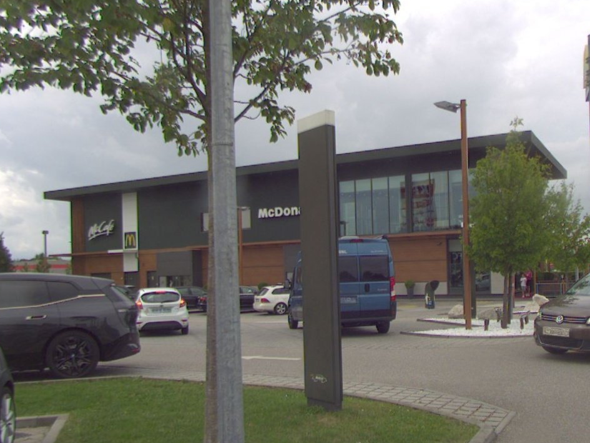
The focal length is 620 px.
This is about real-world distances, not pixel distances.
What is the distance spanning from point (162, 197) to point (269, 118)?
46517mm

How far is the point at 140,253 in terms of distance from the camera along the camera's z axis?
51.5 meters

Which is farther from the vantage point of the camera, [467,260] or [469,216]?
[469,216]

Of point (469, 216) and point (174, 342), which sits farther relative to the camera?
point (469, 216)

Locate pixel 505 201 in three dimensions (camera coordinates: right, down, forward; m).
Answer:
(5.15, -0.47, 14.90)

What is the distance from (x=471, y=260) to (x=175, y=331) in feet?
32.0

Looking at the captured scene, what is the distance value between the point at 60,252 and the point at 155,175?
39.7 feet

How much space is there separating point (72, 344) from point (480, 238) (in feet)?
32.3

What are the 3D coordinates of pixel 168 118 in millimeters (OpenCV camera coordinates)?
(-1119, -880, 5737)

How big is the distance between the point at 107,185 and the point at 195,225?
8353mm

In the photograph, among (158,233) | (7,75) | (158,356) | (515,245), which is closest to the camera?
(7,75)

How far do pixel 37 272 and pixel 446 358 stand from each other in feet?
22.7

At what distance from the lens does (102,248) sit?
53.8 meters

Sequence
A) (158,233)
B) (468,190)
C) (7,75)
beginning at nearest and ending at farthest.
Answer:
1. (7,75)
2. (468,190)
3. (158,233)

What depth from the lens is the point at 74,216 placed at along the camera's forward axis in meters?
55.6

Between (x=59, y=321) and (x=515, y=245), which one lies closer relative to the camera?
(x=59, y=321)

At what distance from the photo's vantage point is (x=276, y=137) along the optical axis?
221 inches

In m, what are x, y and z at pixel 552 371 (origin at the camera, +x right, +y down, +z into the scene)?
(3.84, 2.14, 8.86)

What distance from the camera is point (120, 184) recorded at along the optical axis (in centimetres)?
5046

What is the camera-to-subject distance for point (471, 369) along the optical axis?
919cm

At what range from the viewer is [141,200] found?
51.7 m

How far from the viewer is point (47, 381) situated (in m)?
9.31

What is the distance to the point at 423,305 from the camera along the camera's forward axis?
99.2 feet
